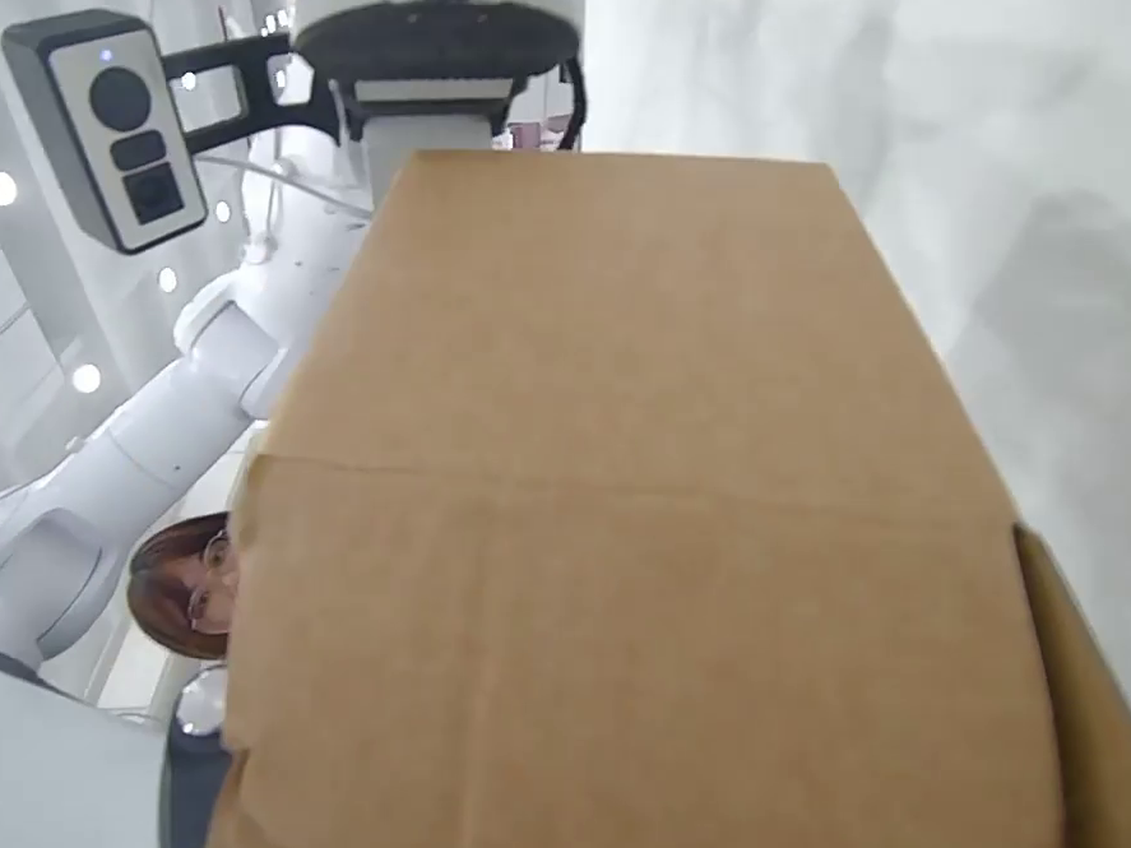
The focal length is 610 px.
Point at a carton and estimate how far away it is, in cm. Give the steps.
Position in the image: (631, 566)
Opposite edges: (252, 462), (1106, 673)
Apparent span = sqrt((1106 - 252)**2 + (673 - 462)**2) = 880 px
Actual span ~ 8.1 cm
Depth = focal length * actual span / apparent span = 610 * 8.1 / 880 = 5.6 cm
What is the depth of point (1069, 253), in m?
0.114
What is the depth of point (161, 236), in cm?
19.0
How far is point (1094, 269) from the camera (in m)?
0.109
